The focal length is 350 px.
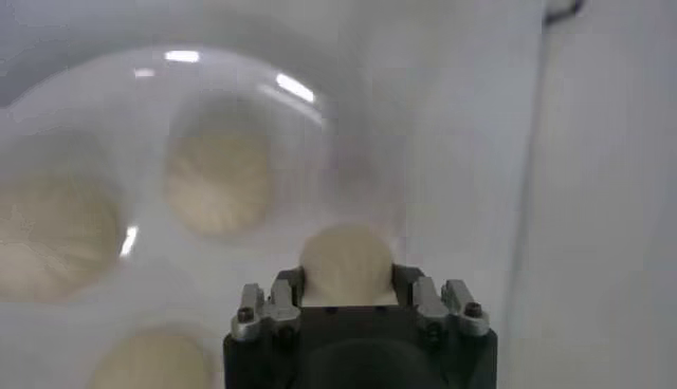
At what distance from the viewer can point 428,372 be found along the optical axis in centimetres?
12.2

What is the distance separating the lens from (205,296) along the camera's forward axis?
27.0 cm

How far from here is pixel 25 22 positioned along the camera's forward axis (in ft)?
0.779

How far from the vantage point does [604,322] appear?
1.304ft

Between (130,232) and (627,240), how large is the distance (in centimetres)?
51.4

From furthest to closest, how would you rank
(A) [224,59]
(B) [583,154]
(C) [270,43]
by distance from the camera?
1. (B) [583,154]
2. (C) [270,43]
3. (A) [224,59]

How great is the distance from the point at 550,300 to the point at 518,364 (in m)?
0.076

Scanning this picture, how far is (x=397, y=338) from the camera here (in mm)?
142

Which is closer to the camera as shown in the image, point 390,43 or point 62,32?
point 62,32

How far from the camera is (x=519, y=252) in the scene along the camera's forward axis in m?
0.360

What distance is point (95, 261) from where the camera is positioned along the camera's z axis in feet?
0.811

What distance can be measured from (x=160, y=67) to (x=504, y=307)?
37.5 cm

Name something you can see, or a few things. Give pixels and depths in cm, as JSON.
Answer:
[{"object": "held bun", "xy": [344, 262], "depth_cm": 22.3}, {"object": "plate", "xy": [73, 107], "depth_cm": 23.0}]

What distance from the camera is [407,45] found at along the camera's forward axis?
0.318 meters

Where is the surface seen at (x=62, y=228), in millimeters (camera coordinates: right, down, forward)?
(-192, 19, 239)

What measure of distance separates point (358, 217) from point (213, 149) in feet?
0.421

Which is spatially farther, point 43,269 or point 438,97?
point 438,97

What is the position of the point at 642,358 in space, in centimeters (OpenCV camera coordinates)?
(36.4, 19.1, 41.6)
